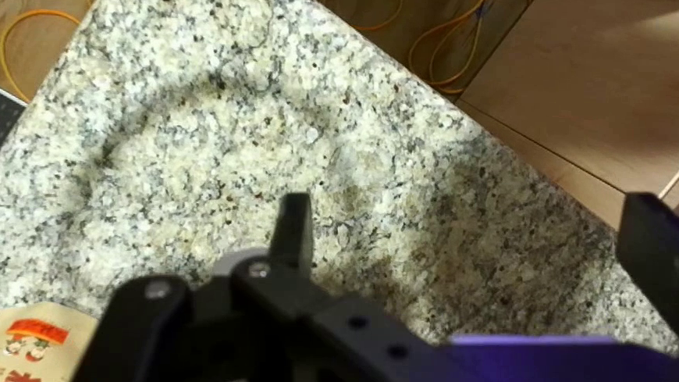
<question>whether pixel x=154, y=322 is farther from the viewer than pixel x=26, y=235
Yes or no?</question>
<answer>No</answer>
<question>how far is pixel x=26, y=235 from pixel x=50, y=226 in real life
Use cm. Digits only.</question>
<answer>1.8</answer>
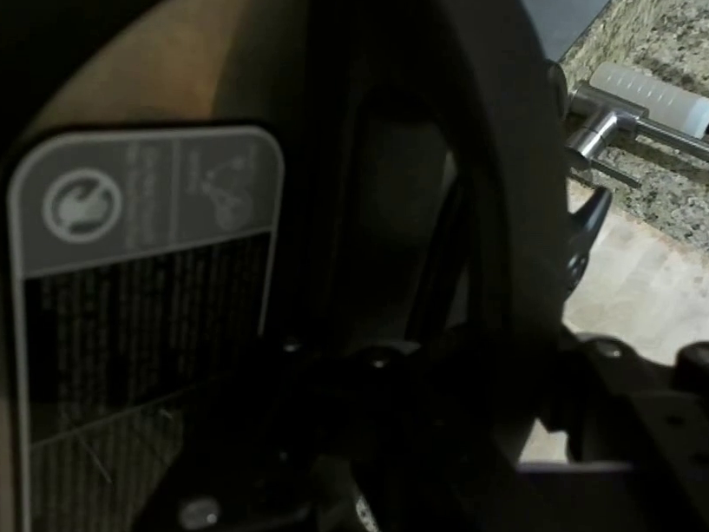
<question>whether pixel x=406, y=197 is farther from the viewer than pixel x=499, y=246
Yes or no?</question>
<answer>Yes</answer>
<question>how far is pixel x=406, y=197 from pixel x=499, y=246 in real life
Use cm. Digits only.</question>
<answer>3.0</answer>
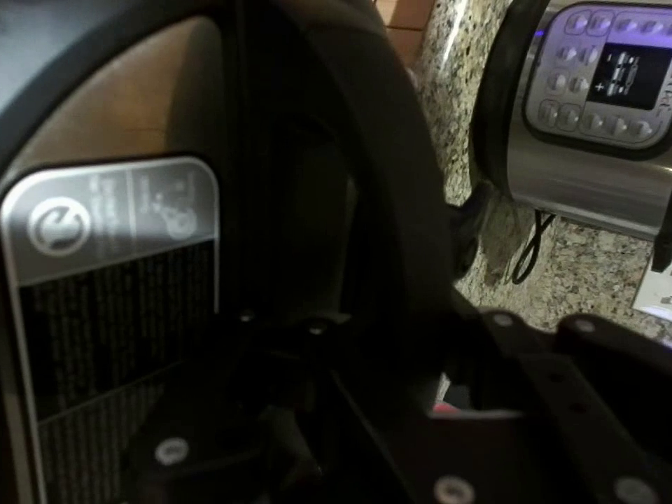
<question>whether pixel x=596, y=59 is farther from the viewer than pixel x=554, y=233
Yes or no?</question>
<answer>No</answer>
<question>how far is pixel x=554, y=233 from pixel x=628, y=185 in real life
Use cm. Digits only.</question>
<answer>49.9</answer>
